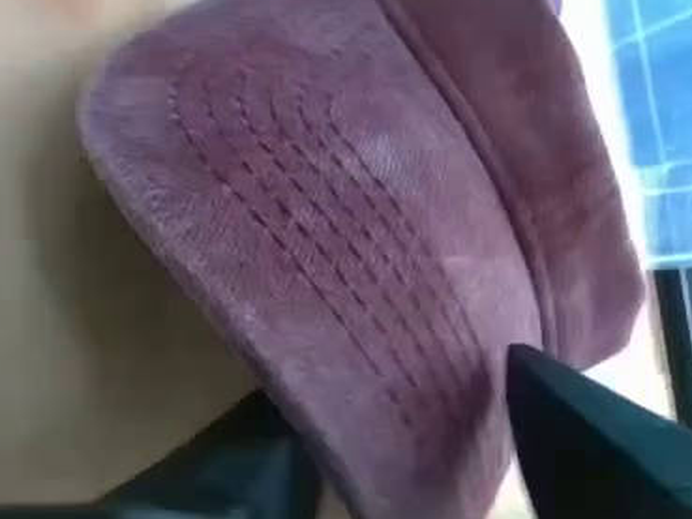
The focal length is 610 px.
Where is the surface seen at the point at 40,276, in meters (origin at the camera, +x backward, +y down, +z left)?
(-0.108, 0.003, 0.053)

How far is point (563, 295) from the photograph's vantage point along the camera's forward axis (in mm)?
127

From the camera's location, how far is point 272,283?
0.277ft

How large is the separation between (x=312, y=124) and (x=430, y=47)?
37mm

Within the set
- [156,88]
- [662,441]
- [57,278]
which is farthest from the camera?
[57,278]

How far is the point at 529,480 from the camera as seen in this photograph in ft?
0.303

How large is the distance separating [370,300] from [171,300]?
5.5 centimetres

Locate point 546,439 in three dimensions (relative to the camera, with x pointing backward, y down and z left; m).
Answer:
(-0.086, 0.026, -0.029)

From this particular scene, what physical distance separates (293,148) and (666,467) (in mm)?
64

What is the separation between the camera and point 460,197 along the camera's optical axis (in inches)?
4.24

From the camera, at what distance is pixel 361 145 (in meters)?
0.096

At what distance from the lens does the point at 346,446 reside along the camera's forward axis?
0.085m

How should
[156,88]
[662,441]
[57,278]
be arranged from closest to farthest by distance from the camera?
[662,441] < [156,88] < [57,278]

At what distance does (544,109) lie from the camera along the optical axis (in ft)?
0.409

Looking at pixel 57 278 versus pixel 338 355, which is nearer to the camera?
pixel 338 355

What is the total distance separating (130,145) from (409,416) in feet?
0.185

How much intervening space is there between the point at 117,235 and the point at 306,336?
56 millimetres

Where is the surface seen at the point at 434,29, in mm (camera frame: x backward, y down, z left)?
(-117, -44, -17)

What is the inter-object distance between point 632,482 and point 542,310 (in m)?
0.059

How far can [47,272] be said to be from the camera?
0.359ft

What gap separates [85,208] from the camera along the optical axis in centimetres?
11.7

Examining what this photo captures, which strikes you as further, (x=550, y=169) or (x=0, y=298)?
(x=550, y=169)
